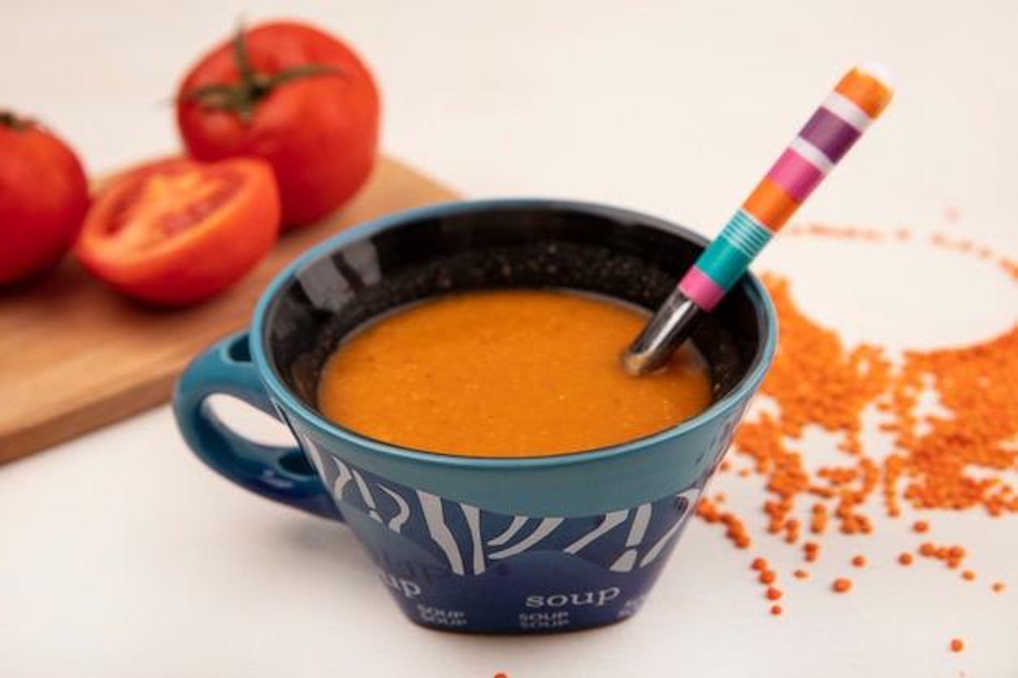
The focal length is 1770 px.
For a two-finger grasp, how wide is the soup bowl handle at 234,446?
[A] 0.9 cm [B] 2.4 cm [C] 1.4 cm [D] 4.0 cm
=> [B]
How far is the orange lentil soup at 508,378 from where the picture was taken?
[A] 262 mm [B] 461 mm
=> [B]
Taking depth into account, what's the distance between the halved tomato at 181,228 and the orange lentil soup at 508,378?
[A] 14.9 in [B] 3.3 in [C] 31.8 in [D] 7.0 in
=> [D]
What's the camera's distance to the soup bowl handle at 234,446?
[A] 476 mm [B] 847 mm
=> [A]
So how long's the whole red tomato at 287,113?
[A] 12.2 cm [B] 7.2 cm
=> [B]
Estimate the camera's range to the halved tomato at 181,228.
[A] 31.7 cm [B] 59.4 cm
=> [B]
